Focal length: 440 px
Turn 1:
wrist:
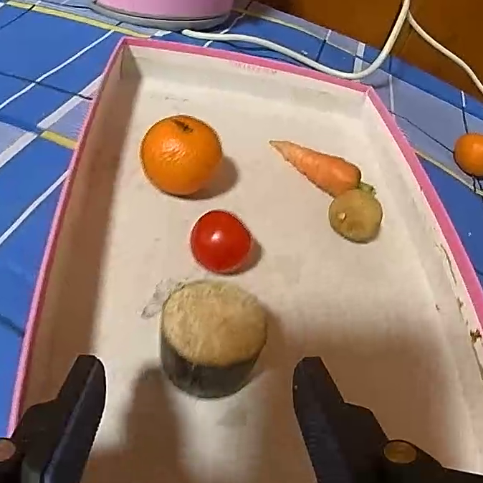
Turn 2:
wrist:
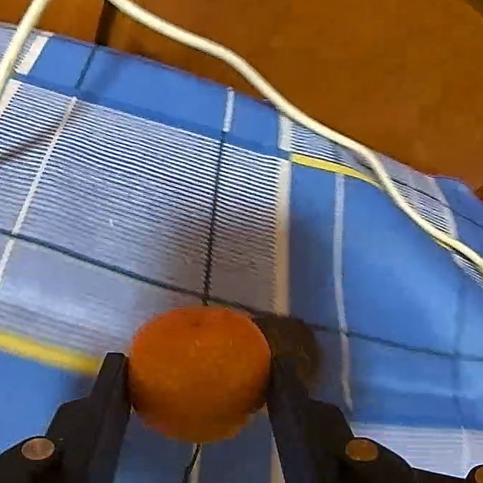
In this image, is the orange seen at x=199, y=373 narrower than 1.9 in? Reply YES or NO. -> YES.
